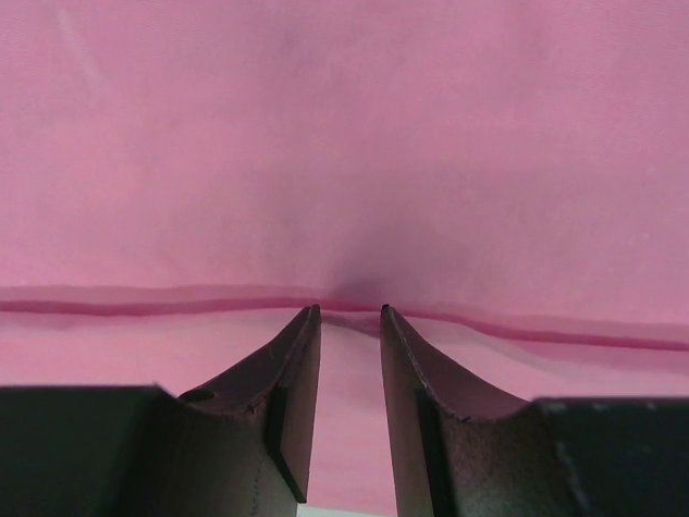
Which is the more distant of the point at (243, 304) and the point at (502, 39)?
the point at (243, 304)
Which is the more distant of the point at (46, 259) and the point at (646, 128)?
the point at (46, 259)
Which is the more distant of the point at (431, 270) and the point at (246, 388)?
the point at (431, 270)
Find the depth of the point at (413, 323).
approx. 16.2 centimetres
